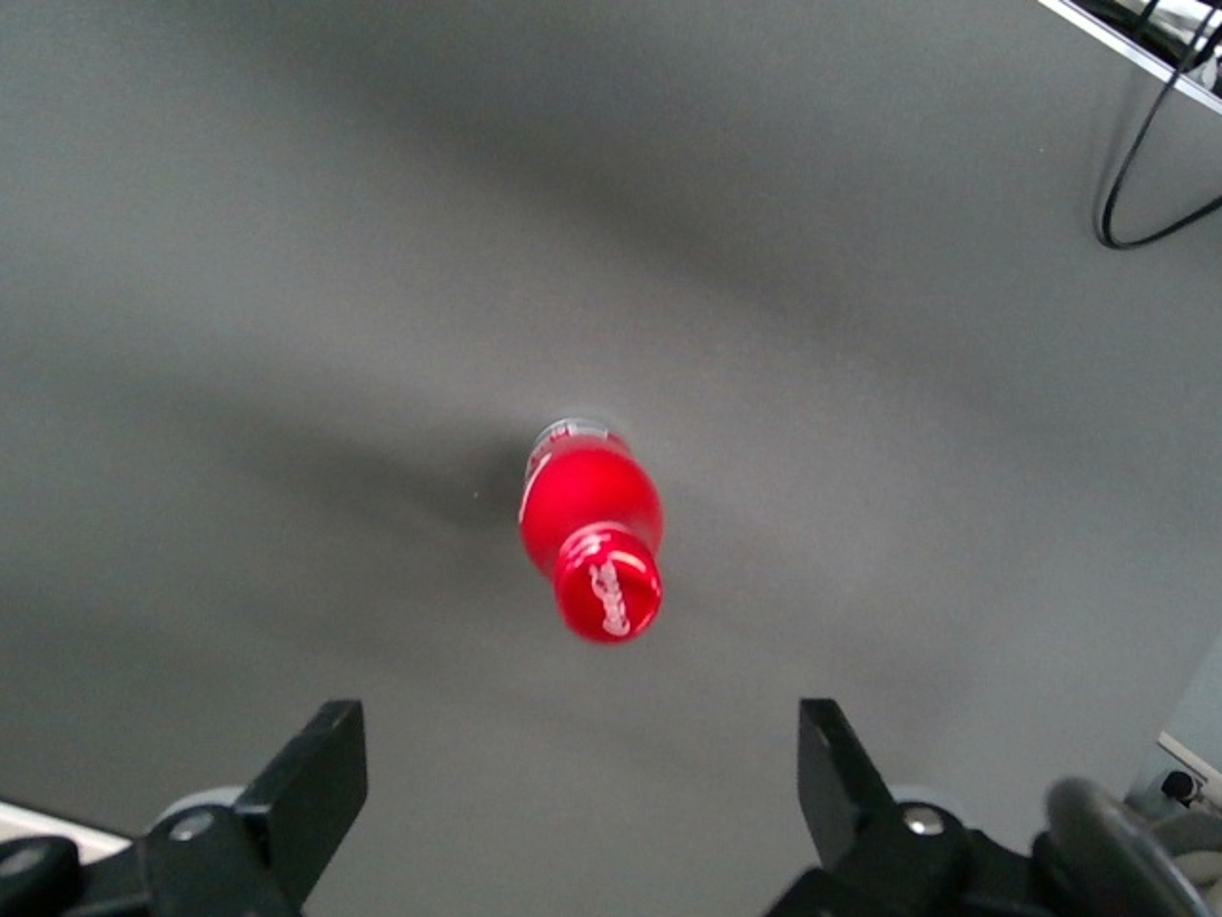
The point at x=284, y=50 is 0.0 cm above the table.
